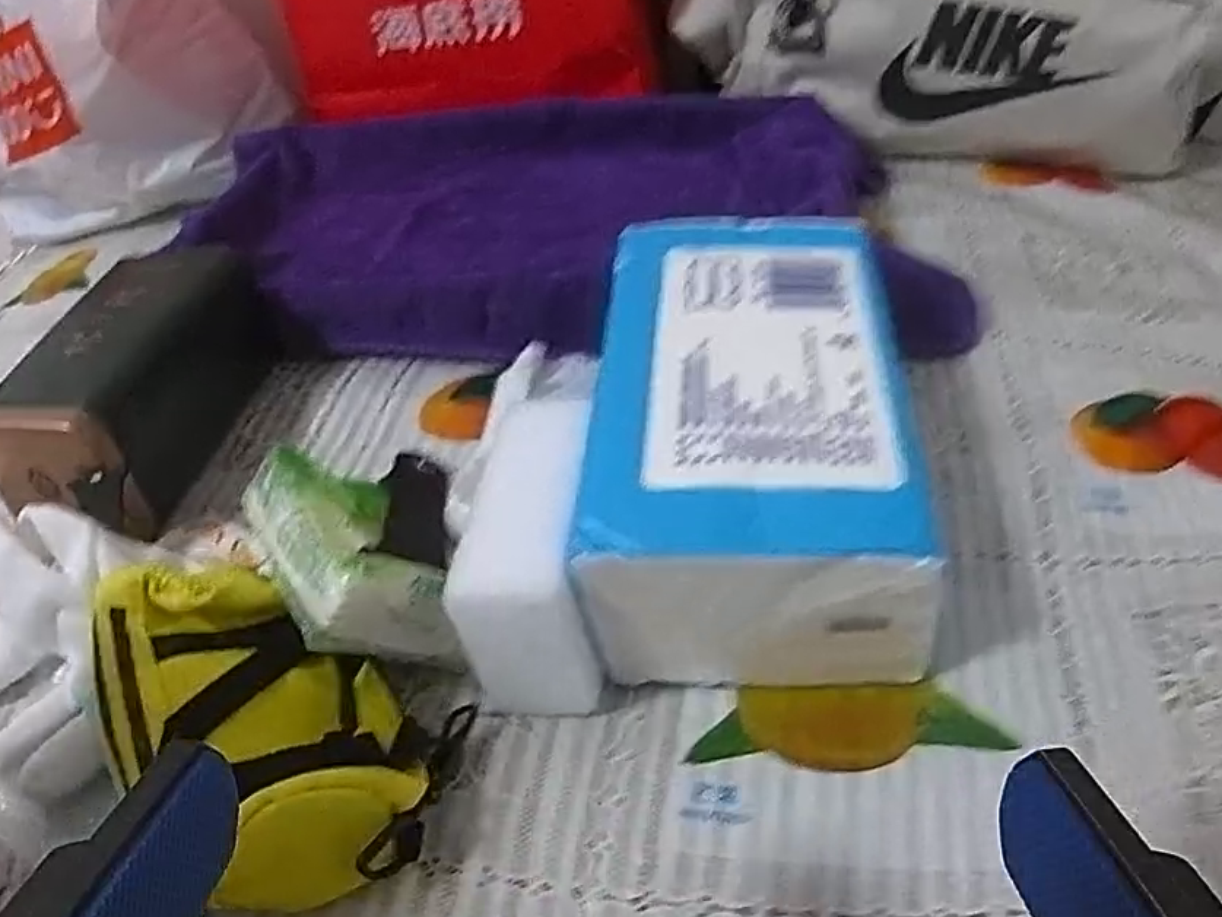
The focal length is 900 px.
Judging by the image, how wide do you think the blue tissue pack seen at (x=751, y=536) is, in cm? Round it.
9 cm
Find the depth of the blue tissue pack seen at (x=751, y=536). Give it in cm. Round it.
21 cm
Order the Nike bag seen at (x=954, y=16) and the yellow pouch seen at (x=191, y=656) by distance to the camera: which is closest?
the yellow pouch
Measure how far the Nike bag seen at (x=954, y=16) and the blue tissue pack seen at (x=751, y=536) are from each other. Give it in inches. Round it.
15 in
